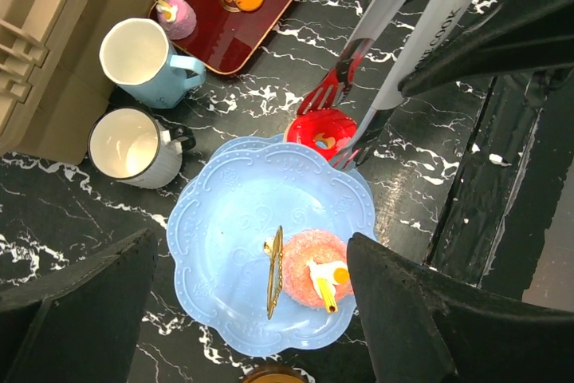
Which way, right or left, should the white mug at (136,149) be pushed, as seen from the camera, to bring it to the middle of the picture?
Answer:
right
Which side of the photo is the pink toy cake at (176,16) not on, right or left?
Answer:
right
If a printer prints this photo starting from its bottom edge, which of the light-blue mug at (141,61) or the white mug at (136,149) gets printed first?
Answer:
the white mug
